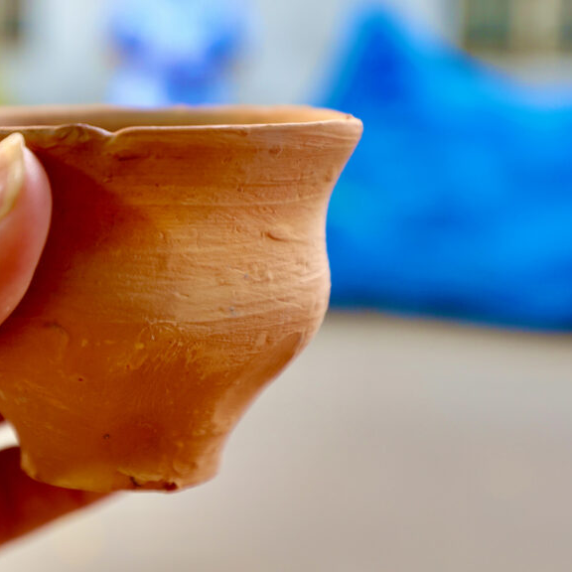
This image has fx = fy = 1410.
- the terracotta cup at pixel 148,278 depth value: 184 mm
